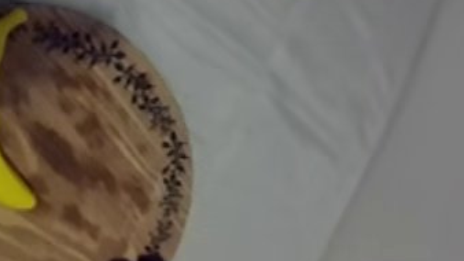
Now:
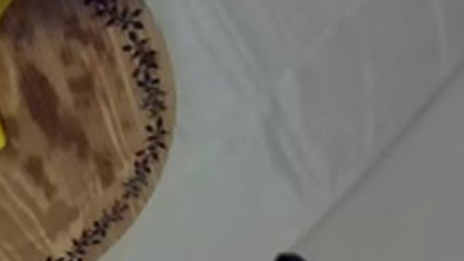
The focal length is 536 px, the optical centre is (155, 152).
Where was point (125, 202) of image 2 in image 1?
[168, 220]
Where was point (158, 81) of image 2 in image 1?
[158, 99]
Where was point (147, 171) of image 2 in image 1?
[178, 184]
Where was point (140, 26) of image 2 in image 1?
[122, 55]
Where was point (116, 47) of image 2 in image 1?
[107, 81]
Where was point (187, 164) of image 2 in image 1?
[213, 166]
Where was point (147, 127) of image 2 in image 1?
[163, 144]
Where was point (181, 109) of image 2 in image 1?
[190, 116]
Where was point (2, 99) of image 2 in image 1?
[20, 163]
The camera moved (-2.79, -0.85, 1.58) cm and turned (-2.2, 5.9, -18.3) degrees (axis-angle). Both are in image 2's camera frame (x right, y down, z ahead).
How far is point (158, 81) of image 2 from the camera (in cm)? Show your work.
Match in image 1: (158, 99)
Lens distortion: small
Without the rotation = (158, 99) rotated by (2.2, -5.9, 18.3) degrees = (123, 73)
Shift in x = 123 - 158 = -35 px
Pixels from centre = 123 - 155 = -32 px
Depth = (focal length · move right - pixels from centre · move ahead) / shift = (536 · (-2.79) - (-32) · 1.58) / (-35) = (-1495.44 - (-50.56)) / (-35) = -1444.88 / (-35) = 41.3 cm
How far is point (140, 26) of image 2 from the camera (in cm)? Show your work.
Match in image 1: (122, 55)
Lens distortion: small
Without the rotation = (122, 55) rotated by (2.2, -5.9, 18.3) degrees = (103, 19)
Shift in x = 103 - 140 = -37 px
Pixels from centre = 103 - 155 = -52 px
Depth = (focal length · move right - pixels from centre · move ahead) / shift = (536 · (-2.79) - (-52) · 1.58) / (-37) = (-1495.44 - (-82.16)) / (-37) = -1413.28 / (-37) = 38.2 cm
